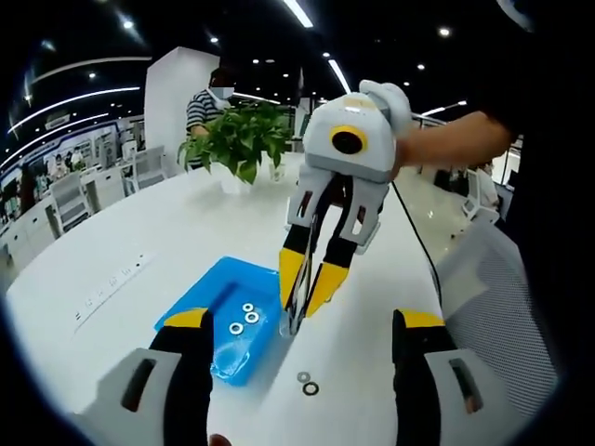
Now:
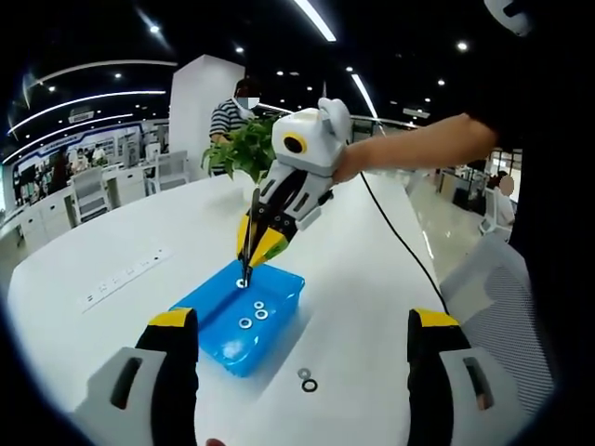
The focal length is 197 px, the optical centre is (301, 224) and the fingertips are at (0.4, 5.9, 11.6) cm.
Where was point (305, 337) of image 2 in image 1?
[300, 340]
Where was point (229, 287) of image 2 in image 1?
[216, 290]
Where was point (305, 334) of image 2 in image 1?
[299, 336]
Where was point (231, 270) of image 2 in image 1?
[216, 271]
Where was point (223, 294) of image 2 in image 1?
[211, 297]
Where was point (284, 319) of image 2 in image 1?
[275, 321]
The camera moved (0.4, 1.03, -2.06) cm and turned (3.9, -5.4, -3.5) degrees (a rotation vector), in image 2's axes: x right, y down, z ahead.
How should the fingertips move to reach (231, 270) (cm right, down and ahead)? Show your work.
Match in image 1: (216, 271)
Lens distortion: small
With the camera's turn undone = (216, 271) rotated by (-3.9, 5.4, 3.5) degrees = (233, 279)
Shift in y = 279 - 270 = 9 px, too small to triangulate
Depth by eye: about 29.5 cm
Right of the camera: about -11.3 cm
Down from the camera: about 7.5 cm
Offset = (right, down, depth) - fingertips = (-11.3, 7.5, 29.5) - (0.4, 5.9, 11.6) = (-11.7, 1.6, 17.9) cm
Between the fingers? no
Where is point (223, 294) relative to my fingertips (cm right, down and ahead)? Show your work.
Match in image 1: (211, 297)
Lens distortion: too large to triangulate
Depth by eye: about 28.2 cm
Right of the camera: about -12.5 cm
Down from the camera: about 11.2 cm
Offset = (right, down, depth) - fingertips = (-12.5, 11.2, 28.2) - (0.4, 5.9, 11.6) = (-12.9, 5.3, 16.6) cm
Between the fingers? no
